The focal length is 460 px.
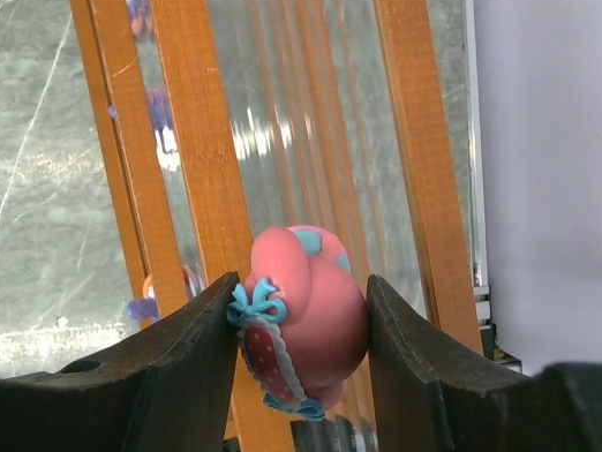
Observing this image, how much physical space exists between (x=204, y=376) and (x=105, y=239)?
375 millimetres

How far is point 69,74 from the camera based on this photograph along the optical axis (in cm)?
42.5

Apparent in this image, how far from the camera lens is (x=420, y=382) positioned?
0.206 ft

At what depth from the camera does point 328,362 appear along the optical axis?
0.123m

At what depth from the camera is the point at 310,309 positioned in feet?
0.404

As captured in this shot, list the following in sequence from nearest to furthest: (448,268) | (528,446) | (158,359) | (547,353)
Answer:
(528,446)
(158,359)
(448,268)
(547,353)

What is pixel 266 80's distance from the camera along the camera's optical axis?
45.2 cm

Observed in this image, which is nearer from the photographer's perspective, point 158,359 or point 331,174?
point 158,359

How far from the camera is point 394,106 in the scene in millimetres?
176

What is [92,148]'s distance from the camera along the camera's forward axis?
43.1cm

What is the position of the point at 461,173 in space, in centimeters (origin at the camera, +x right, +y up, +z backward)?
(17.8, 5.8, -49.6)

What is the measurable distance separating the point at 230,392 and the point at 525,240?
45.2cm

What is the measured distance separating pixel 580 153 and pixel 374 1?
32.4 cm

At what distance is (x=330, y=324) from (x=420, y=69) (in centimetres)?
11.0

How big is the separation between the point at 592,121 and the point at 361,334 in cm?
37.6

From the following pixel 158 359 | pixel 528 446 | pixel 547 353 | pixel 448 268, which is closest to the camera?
pixel 528 446

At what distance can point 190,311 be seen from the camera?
0.107m

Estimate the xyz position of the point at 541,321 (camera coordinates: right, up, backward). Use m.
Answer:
(0.258, -0.102, -0.474)

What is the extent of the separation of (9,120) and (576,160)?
1.708 feet

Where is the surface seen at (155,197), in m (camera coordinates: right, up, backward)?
(-0.092, 0.018, -0.289)

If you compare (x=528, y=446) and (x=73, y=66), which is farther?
(x=73, y=66)

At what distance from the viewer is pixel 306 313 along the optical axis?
0.402ft

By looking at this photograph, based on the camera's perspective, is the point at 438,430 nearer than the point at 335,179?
Yes
